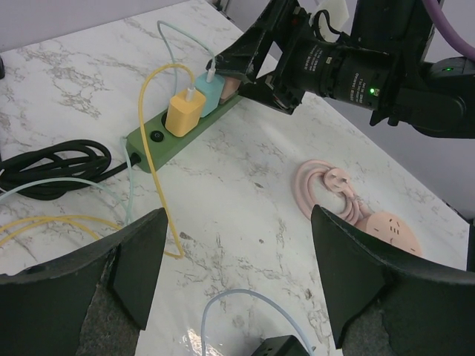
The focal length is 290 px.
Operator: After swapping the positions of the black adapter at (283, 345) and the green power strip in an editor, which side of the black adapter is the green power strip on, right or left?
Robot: right
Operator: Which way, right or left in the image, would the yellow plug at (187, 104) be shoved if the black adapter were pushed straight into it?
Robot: left
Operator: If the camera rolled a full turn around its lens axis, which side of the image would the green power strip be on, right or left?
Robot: left
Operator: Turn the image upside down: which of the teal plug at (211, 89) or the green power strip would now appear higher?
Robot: the green power strip
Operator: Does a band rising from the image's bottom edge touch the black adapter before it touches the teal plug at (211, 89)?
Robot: yes
